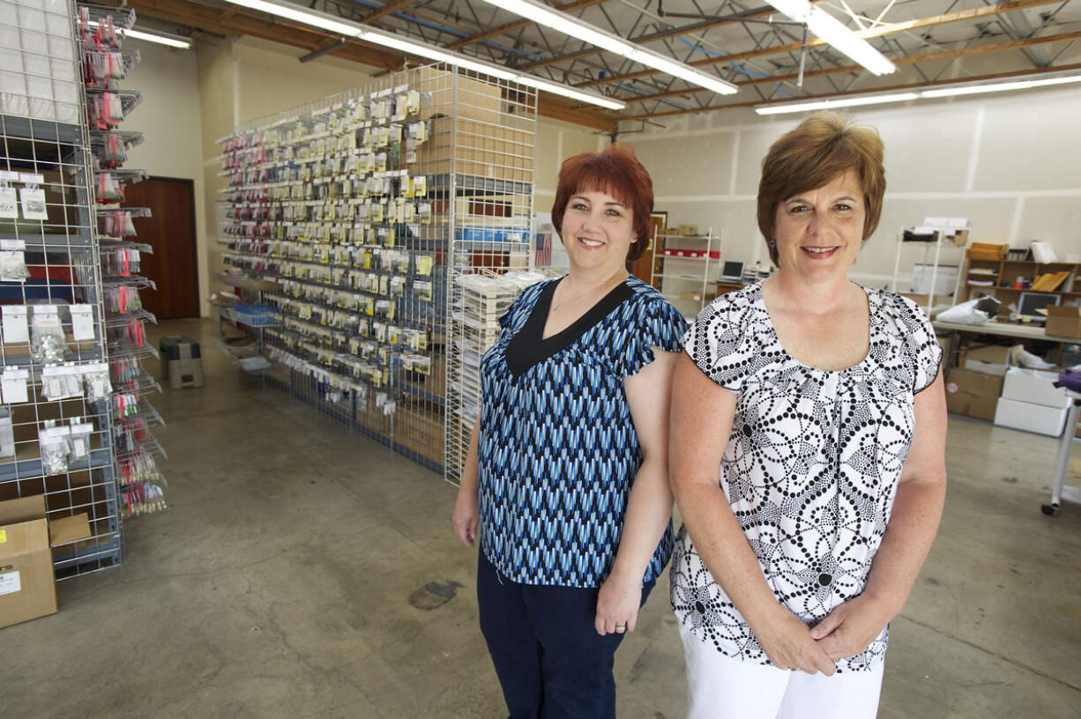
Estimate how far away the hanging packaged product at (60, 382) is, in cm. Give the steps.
Opposite edges: (41, 380), (83, 380)
Physical span ≈ 16.6 cm
Span in pixels = 83 - 41 = 42 px
Focal length ≈ 590 px
Distance from the camera = focal length · physical span / span in pixels = 590 · 16.6 / 42 = 233.2 cm
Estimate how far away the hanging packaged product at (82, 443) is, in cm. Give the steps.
Opposite edges: (77, 417), (77, 462)
Physical span ≈ 18.6 cm
Span in pixels = 462 - 417 = 45 px
Distance from the camera = focal length · physical span / span in pixels = 590 · 18.6 / 45 = 243.9 cm
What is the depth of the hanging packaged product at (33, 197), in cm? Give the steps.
Opposite edges: (30, 173), (35, 220)
Physical span ≈ 17.7 cm
Span in pixels = √((35 - 30)² + (220 - 173)²) = 47 px
Distance from the camera = focal length · physical span / span in pixels = 590 · 17.7 / 47 = 222.2 cm
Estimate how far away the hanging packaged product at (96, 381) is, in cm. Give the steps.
Opposite edges: (94, 361), (100, 400)
Physical span ≈ 16.0 cm
Span in pixels = √((100 - 94)² + (400 - 361)²) = 39 px
Distance from the camera = focal length · physical span / span in pixels = 590 · 16.0 / 39 = 242.1 cm
